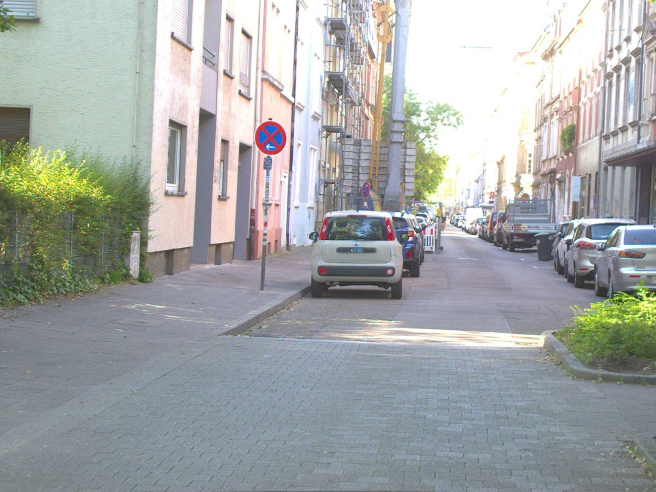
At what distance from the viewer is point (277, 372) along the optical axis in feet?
39.0

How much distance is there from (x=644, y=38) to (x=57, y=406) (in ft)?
156

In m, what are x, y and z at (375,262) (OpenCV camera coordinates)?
(0.82, 0.28, 24.29)

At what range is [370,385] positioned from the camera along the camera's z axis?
1120 cm

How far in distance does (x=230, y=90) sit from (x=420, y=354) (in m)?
17.2

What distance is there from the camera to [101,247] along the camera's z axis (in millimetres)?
19957

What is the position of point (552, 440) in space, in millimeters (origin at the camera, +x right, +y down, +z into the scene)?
(1398, 1209, 8778)

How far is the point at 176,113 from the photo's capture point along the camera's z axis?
958 inches

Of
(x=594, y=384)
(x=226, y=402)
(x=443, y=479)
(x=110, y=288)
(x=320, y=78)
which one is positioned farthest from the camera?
(x=320, y=78)

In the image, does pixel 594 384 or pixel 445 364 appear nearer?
pixel 594 384

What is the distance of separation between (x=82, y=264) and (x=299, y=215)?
2628 centimetres

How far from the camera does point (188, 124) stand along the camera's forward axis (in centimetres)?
2607

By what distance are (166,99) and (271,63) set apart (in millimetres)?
13273

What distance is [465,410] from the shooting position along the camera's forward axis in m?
9.93

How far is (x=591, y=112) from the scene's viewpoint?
74.4 m

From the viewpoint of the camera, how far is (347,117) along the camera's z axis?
62.5 m

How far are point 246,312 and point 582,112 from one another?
63706mm

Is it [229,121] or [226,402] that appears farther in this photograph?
[229,121]

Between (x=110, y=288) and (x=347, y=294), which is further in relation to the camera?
(x=347, y=294)

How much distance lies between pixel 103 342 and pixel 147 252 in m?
9.15

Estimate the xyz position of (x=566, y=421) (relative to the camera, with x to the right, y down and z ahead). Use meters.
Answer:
(1.63, 1.19, 9.61)

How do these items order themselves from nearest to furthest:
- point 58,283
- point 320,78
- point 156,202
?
point 58,283
point 156,202
point 320,78

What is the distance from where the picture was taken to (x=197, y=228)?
1067 inches
